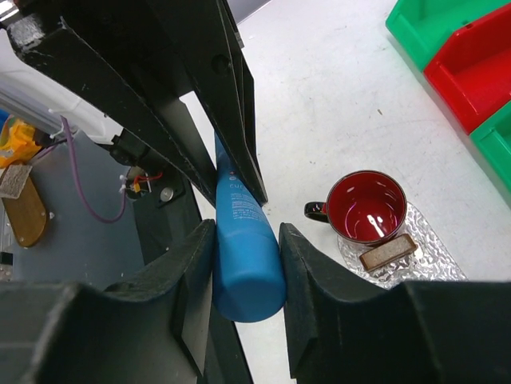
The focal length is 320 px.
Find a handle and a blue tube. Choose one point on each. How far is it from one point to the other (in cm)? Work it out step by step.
Handle: pixel (314, 210), depth ~ 39.5 cm
Blue tube: pixel (249, 283), depth ~ 10.9 cm
Offset in the image plane ~ 7.8 cm
Depth offset = 39.5 - 10.9 = 28.6 cm
Total distance = sqrt(offset in the image plane**2 + depth offset**2) = sqrt(7.8**2 + 28.6**2) = 29.6 cm
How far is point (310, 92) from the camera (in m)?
0.560
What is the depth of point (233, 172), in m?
0.168
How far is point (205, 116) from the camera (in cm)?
64.0
